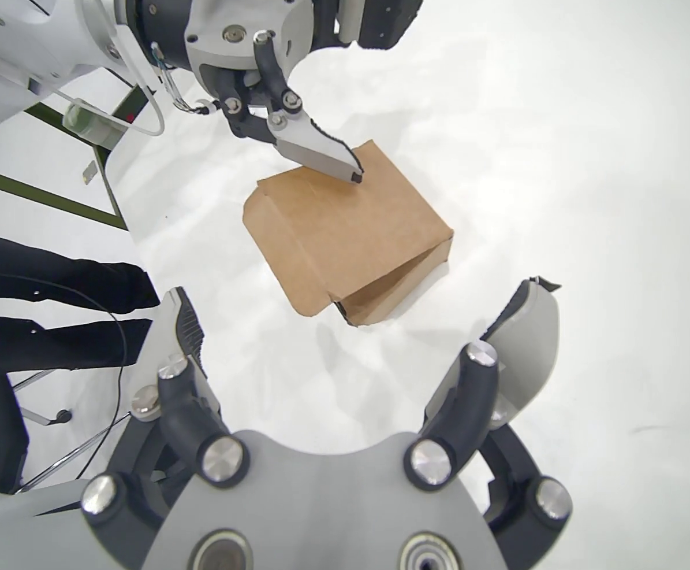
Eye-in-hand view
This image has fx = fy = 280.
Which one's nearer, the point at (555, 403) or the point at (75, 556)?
the point at (555, 403)
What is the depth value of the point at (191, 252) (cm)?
33.0 cm
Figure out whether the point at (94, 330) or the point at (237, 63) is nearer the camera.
the point at (237, 63)
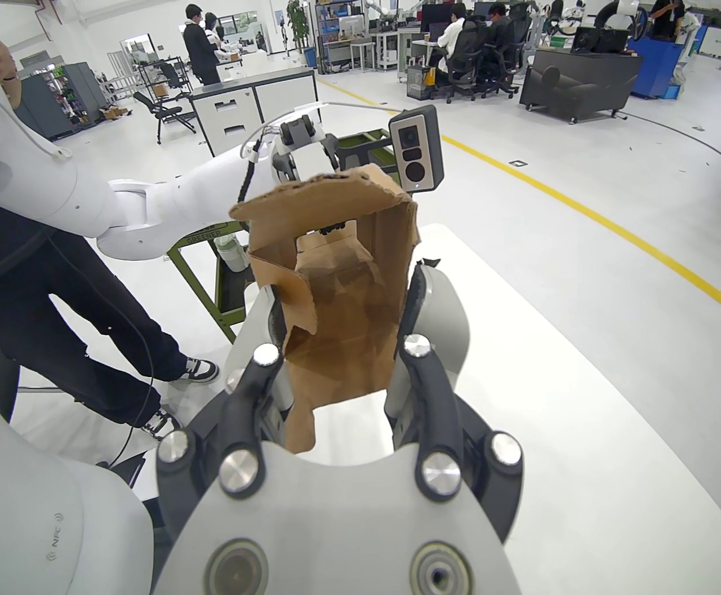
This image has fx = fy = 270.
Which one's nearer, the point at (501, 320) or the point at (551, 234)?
the point at (501, 320)
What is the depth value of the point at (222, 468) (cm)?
5.7 cm
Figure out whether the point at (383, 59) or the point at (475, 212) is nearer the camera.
the point at (475, 212)
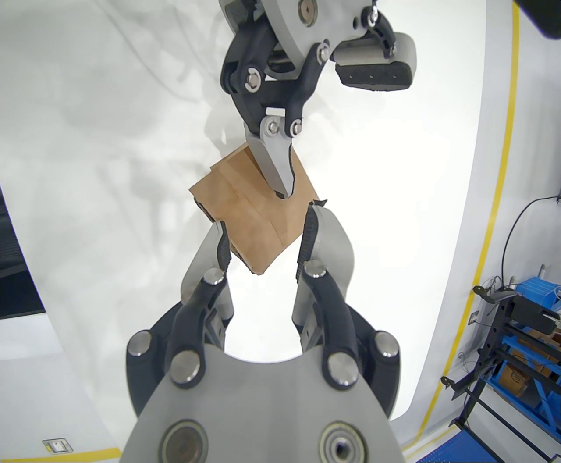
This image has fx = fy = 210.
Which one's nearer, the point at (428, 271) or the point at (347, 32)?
the point at (347, 32)
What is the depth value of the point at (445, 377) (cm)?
183.2 cm
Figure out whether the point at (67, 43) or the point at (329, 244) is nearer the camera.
the point at (329, 244)
